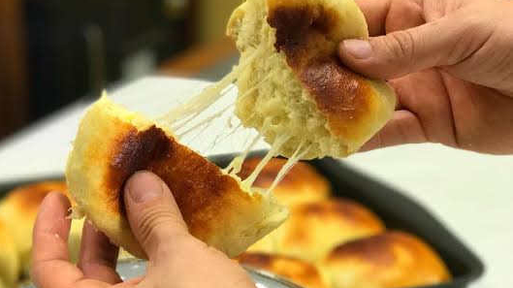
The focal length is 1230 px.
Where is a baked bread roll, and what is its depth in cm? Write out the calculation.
Pixel: (176, 166)
Endpoints: (73, 144), (272, 228)
Size in the image = sqrt((272 - 73)**2 + (228 - 144)**2) = 216 px
Actual size ~ 9.0 cm
Distance = focal length * actual size / size in the image = 1230 * 9.0 / 216 = 51.2 cm
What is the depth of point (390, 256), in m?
0.679
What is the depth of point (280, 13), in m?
0.518
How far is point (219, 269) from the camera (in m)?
0.480
